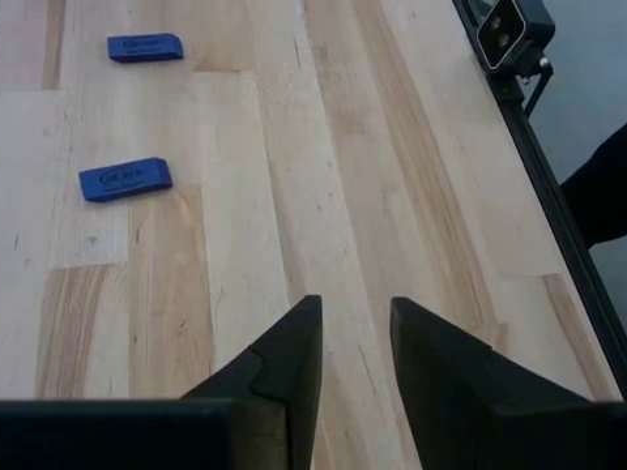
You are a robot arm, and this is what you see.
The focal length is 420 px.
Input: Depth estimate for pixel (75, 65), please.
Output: 0.287 m.
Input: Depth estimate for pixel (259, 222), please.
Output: 0.258 m.
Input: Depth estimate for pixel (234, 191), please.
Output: 0.264 m.
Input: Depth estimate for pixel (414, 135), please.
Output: 0.305 m.
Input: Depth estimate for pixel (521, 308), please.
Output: 0.259 m.
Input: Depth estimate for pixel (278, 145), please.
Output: 0.284 m.
